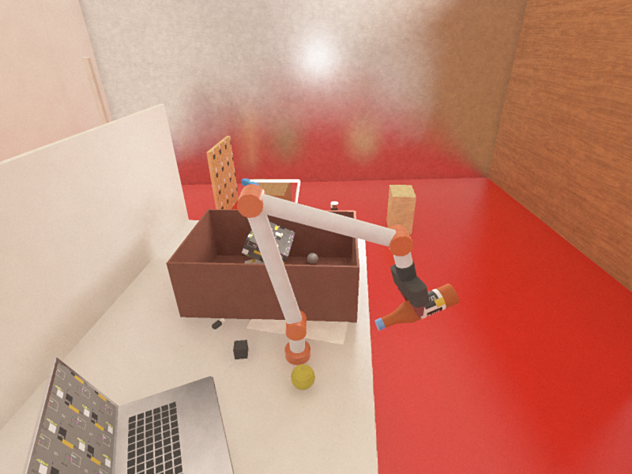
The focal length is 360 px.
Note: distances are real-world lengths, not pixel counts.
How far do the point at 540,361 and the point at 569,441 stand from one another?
1.601 feet

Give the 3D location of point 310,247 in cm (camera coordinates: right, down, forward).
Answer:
(-2.5, 4.5, 152.0)

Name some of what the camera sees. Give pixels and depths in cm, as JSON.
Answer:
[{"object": "bottle", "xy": [410, 315], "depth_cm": 96.9}, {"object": "cube", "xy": [240, 349], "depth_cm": 104.8}]

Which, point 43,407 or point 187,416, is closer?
point 43,407

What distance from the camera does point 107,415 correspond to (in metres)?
0.86

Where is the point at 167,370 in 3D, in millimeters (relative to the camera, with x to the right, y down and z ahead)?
(-427, 384, 1033)

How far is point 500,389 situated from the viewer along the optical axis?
1946 mm

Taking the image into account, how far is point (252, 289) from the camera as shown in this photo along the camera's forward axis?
3.779 ft

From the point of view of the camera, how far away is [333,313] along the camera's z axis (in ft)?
3.87

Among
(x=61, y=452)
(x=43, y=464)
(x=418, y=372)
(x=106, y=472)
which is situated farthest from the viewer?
(x=418, y=372)

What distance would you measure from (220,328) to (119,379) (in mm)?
308

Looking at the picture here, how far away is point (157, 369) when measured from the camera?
40.89 inches

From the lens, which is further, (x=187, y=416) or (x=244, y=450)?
(x=187, y=416)

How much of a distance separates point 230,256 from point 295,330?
26.82 inches

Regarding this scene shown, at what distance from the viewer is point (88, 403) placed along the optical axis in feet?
2.69

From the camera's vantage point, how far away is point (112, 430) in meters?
0.85

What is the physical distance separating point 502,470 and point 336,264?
46.41 inches

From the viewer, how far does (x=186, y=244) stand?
1248 millimetres
